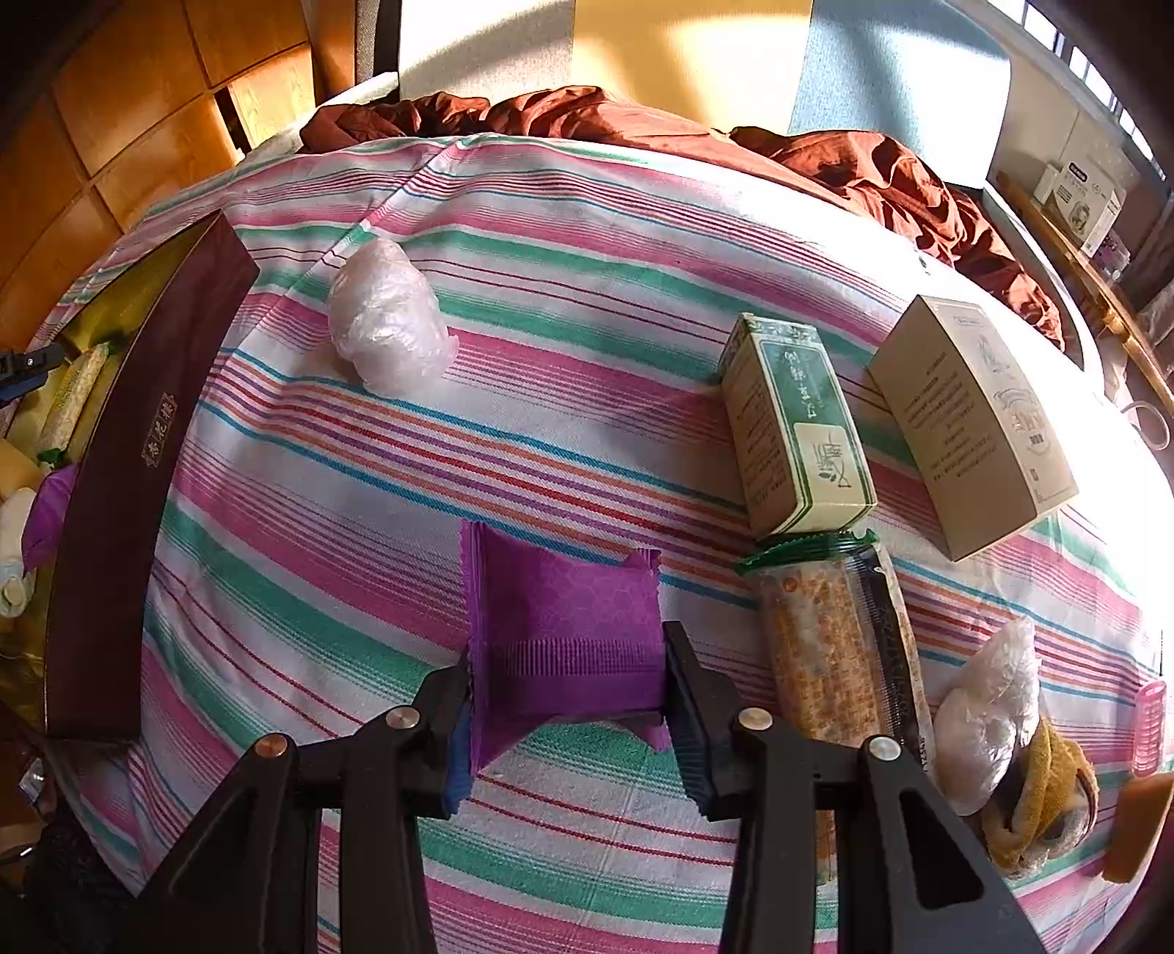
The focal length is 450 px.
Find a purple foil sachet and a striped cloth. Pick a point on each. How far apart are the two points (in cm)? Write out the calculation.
Purple foil sachet: at (564, 634), depth ≈ 9.8 cm
Striped cloth: at (593, 276), depth ≈ 18.1 cm
Gap in the image plane ≈ 13.2 cm
Depth gap = 18.1 - 9.8 = 8.3 cm
Straight-line distance = sqrt(gap in the image plane^2 + depth gap^2) = sqrt(13.2^2 + 8.3^2) = 15.6 cm
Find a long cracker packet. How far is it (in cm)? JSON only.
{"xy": [841, 647], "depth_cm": 10.6}
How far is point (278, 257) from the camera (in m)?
0.199
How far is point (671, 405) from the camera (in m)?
0.156
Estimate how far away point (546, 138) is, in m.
0.252
